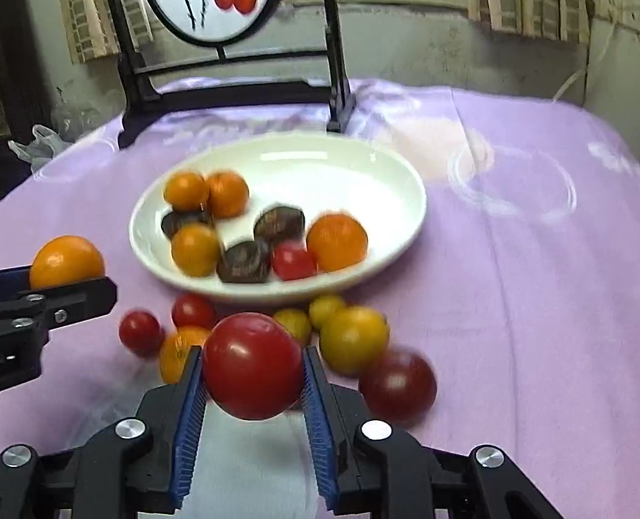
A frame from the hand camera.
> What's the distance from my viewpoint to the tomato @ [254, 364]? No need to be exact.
In this image, the depth of the tomato @ [254, 364] is roughly 4in.
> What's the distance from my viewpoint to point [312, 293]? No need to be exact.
In this image, the depth of point [312, 293] is roughly 9in.
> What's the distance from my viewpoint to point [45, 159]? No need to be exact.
In this image, the depth of point [45, 159] is roughly 40in.
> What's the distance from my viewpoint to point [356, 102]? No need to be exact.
In this image, the depth of point [356, 102] is roughly 22in.
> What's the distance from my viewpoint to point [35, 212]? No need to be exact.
In this image, the depth of point [35, 212] is roughly 15in.
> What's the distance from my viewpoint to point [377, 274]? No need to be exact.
In this image, the depth of point [377, 274] is roughly 11in.
